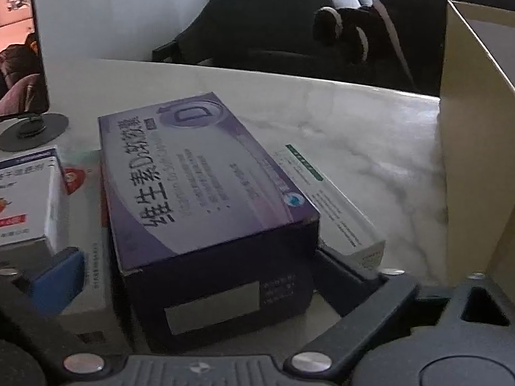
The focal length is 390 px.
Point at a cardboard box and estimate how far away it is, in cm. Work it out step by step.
Pixel: (216, 236)
Edge pixels: (113, 239), (304, 196)
Apparent size = √((304 - 113)² + (239 - 196)²) = 196 px
Actual size ≈ 7.2 cm
Depth = focal length × actual size / apparent size = 390 × 7.2 / 196 = 14.3 cm
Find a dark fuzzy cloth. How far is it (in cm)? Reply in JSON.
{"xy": [415, 0], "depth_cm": 70.7}
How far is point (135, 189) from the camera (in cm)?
15.3
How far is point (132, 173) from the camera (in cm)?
16.4
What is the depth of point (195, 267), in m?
0.14
